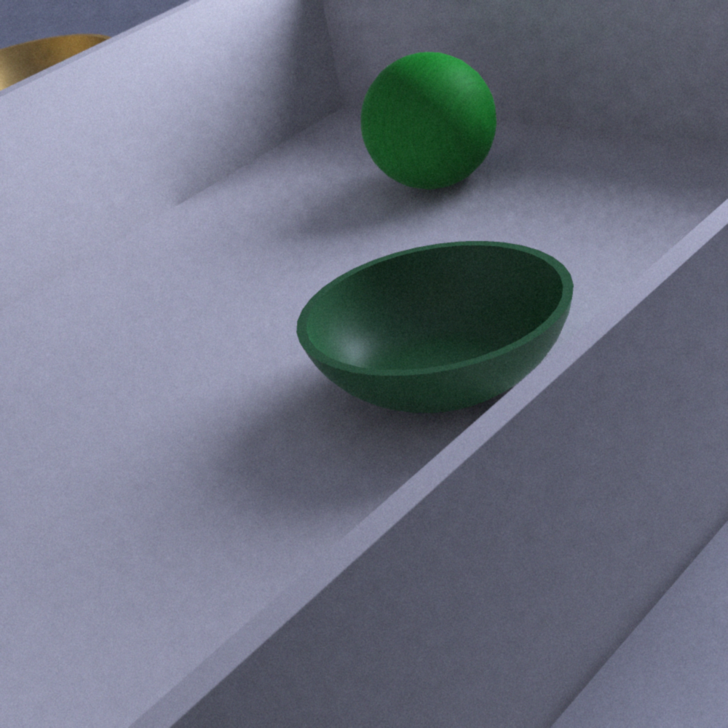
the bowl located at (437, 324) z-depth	464 mm
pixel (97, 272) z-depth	564 mm
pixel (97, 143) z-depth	571 mm
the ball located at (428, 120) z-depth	540 mm
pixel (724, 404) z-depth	353 mm
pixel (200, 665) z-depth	237 mm
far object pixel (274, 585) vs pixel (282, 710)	Pixel (274, 585)
